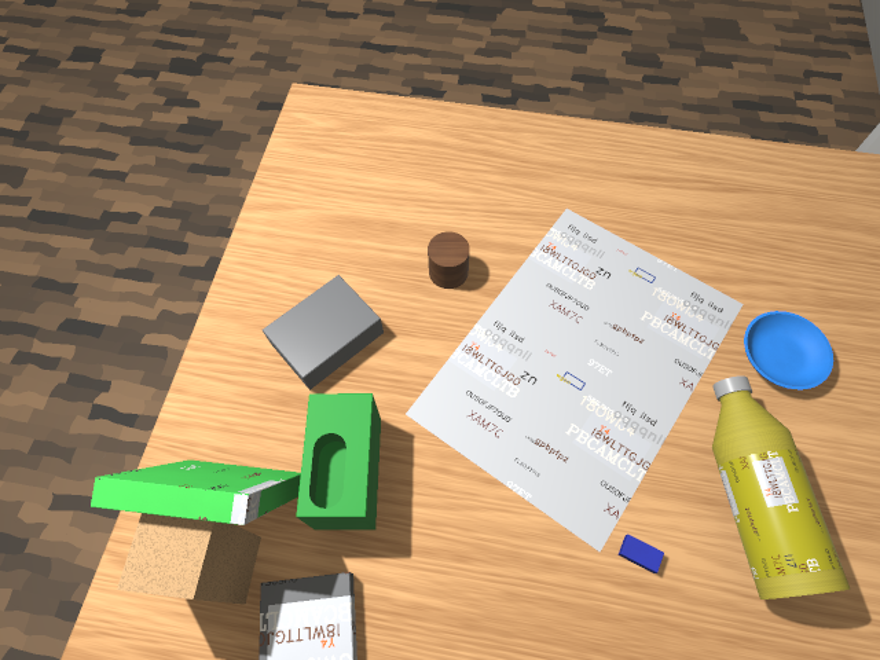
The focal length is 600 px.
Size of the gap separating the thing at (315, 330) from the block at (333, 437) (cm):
3.4 cm
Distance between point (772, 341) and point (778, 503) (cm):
18.7 cm
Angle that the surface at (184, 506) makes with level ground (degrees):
19°
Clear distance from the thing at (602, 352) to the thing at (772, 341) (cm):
1.9 cm
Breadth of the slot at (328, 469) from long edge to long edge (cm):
2.7 cm
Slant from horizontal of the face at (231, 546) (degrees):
90°
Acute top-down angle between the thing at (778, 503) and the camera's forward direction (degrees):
5°
